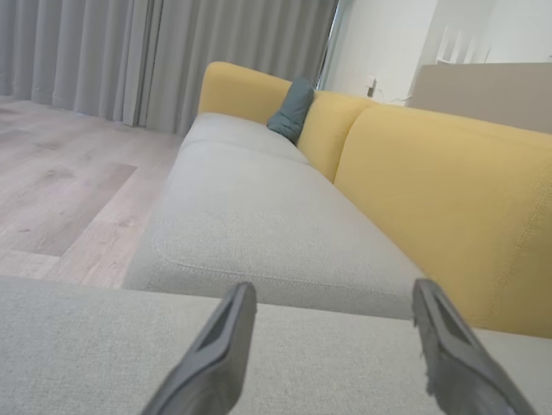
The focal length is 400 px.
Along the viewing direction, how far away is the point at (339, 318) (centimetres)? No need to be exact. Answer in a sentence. The point at (339, 318) appears at a camera distance of 48 cm.
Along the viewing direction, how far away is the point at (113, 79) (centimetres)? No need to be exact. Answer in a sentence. The point at (113, 79) appears at a camera distance of 356 cm.
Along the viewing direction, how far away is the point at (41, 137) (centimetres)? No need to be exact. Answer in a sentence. The point at (41, 137) appears at a camera distance of 250 cm.
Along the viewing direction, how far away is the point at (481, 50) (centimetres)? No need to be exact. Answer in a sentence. The point at (481, 50) appears at a camera distance of 184 cm.
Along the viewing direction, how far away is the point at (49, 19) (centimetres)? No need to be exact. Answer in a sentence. The point at (49, 19) appears at a camera distance of 340 cm.
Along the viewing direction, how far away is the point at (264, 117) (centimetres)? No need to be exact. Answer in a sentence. The point at (264, 117) appears at a camera distance of 282 cm.
